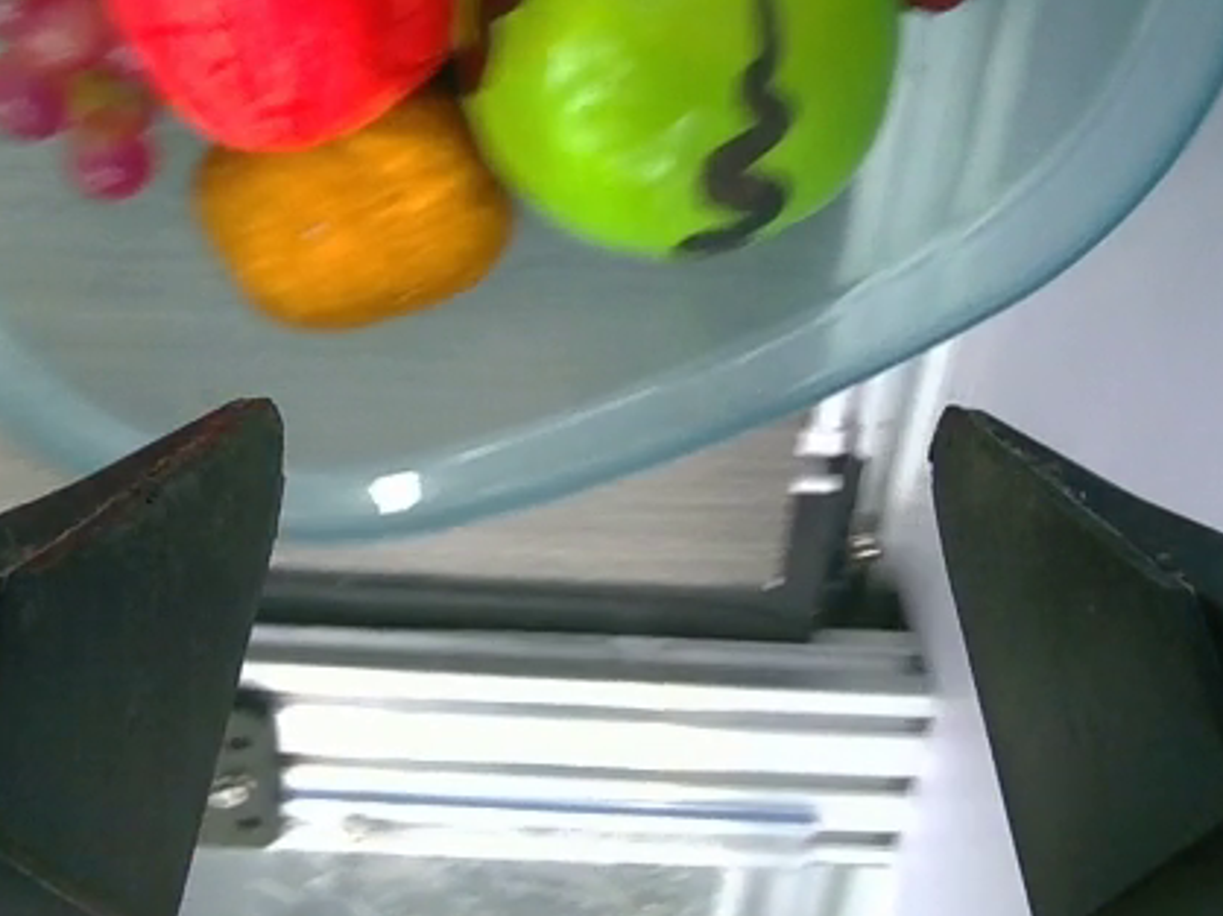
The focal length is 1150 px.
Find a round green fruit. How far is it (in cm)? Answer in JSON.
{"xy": [691, 30], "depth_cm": 18.0}
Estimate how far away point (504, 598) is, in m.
0.358
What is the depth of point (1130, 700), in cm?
9.1
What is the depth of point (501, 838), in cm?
40.2
